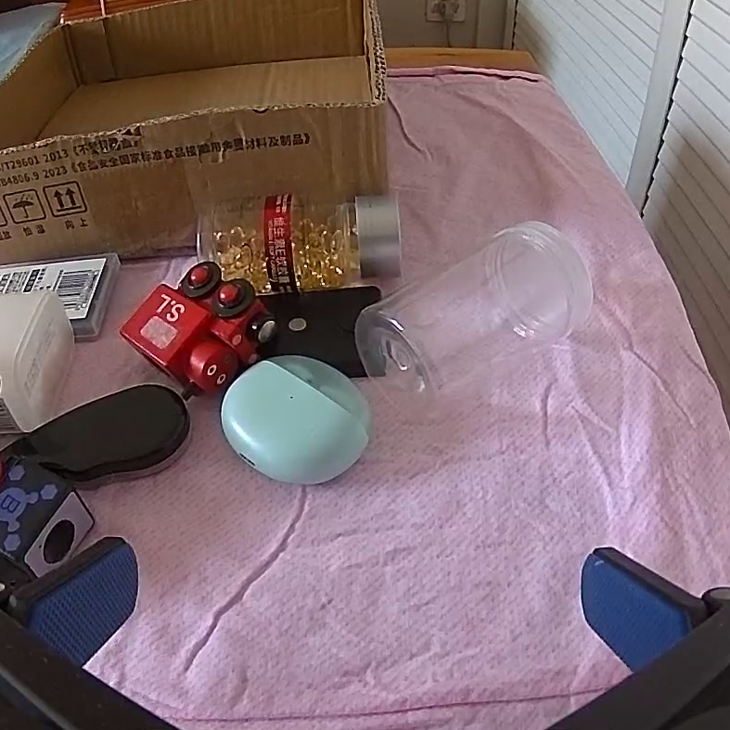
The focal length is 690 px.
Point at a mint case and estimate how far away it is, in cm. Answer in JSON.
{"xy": [298, 421], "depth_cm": 25.5}
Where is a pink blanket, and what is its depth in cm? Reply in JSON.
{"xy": [479, 514], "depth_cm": 25.0}
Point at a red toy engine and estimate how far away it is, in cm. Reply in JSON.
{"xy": [196, 328], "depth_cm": 27.5}
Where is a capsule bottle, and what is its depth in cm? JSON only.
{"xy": [293, 240], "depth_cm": 30.5}
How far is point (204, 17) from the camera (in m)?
0.477
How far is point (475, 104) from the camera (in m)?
0.467
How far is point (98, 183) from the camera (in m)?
0.319
